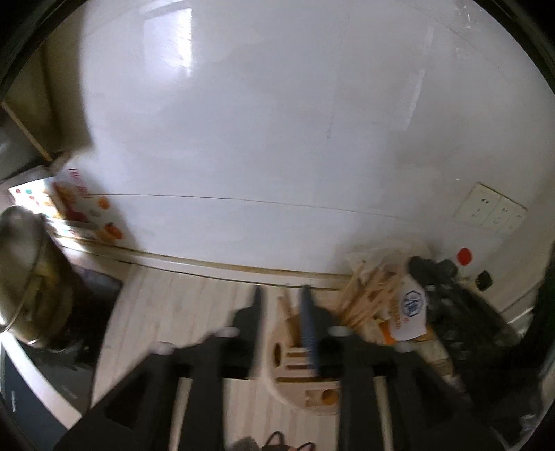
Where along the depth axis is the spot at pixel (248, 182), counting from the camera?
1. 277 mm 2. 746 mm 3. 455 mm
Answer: 1.
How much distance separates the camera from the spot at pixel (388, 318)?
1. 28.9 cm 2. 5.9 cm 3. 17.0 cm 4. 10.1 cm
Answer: 1.
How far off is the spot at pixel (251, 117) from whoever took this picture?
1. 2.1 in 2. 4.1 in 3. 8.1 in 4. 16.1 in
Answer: 3.
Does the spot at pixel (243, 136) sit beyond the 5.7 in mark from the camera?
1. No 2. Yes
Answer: 2.
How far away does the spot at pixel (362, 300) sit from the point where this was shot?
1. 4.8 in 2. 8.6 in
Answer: 2.
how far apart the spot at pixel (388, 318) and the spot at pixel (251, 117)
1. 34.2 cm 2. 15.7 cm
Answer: 1.
